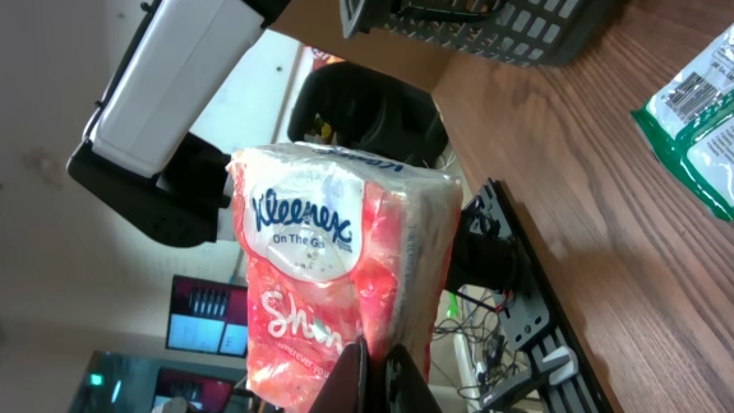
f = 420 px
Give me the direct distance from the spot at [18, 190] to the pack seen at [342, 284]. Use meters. Roughly 3.402 meters in a straight line.
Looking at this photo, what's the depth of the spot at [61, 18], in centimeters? 232.0 centimeters or so.
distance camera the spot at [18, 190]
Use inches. That's 105.3 inches.
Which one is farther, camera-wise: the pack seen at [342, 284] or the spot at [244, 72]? The spot at [244, 72] is farther.
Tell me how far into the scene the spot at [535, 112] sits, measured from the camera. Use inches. 22.0 inches, roughly.
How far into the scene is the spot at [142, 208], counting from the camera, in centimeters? 34.9 centimeters or so.
